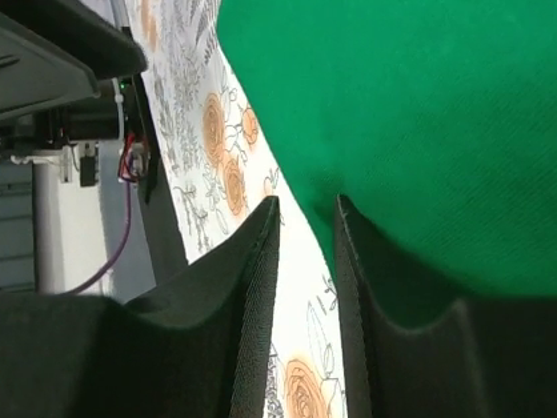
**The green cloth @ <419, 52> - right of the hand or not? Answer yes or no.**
yes

